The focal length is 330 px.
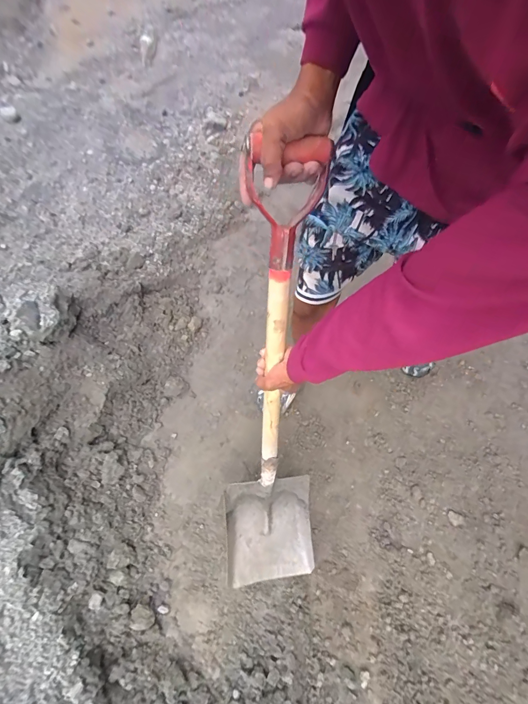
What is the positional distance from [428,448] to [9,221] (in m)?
1.78

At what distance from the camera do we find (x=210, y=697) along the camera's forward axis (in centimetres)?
85.9

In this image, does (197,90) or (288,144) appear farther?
(197,90)

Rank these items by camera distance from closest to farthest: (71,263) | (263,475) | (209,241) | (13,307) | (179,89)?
(263,475)
(13,307)
(71,263)
(209,241)
(179,89)

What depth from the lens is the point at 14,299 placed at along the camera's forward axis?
0.92 metres

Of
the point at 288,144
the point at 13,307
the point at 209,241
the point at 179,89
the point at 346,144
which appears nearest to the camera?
the point at 288,144

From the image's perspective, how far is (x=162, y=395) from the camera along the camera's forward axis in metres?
1.11

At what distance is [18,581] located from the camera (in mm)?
816

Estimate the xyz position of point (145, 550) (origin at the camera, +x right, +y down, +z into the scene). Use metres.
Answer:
(-0.349, 0.582, 0.956)

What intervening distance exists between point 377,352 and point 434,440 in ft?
2.90

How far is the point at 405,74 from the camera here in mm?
301

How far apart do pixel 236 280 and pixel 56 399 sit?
29.72 inches

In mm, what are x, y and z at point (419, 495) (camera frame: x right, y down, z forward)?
(492, 452, 1028)

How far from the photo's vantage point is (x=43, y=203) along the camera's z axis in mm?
1398

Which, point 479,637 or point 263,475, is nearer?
point 263,475

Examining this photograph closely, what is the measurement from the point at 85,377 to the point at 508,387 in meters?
1.42

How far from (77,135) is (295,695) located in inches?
93.47

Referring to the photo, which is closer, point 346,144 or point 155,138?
point 346,144

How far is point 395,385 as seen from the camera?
1154 mm

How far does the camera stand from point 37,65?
195.0 centimetres

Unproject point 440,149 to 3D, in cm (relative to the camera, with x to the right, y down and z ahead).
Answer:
(22.0, -25.2, 40.5)

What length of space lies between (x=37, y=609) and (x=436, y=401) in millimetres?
1295

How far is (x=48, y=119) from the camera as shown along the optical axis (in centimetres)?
168.4
